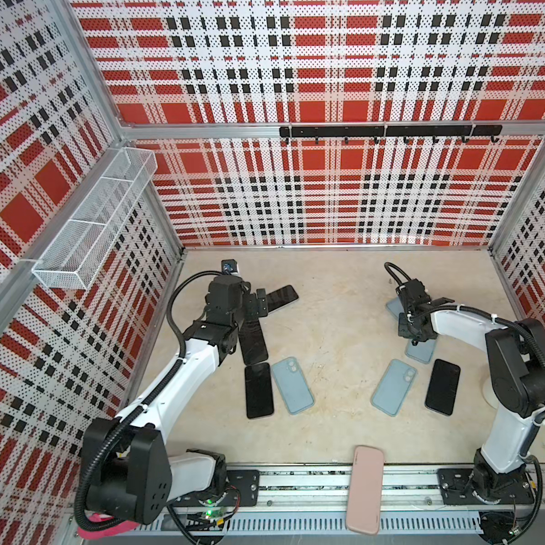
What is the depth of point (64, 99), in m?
0.740
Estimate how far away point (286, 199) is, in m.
1.132
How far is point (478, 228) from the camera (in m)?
1.213
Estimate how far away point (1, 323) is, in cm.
55.9
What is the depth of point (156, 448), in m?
0.412
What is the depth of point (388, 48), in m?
0.782
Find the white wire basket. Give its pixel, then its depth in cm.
(66, 261), 68.7 cm
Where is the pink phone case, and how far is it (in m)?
(365, 500), 0.718 m
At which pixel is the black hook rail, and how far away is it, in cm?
(312, 131), 89.4 cm
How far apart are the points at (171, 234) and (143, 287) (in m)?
0.233
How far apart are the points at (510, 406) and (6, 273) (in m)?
0.887
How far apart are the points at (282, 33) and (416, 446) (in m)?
1.014
